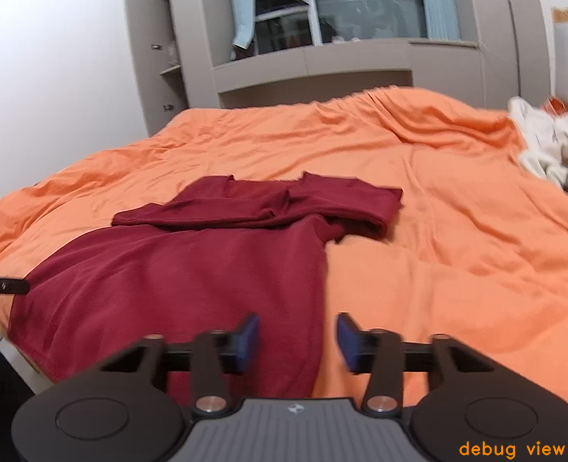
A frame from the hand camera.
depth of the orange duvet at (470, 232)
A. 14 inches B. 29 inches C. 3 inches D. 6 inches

A. 14 inches

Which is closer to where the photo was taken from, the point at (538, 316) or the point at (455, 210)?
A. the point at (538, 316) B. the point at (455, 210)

A. the point at (538, 316)

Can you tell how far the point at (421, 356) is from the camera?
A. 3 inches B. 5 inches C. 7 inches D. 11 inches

A. 3 inches

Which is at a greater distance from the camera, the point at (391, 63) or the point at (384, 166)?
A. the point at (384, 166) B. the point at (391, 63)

B. the point at (391, 63)

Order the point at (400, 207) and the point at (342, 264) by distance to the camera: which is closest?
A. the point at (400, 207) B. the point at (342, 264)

B. the point at (342, 264)

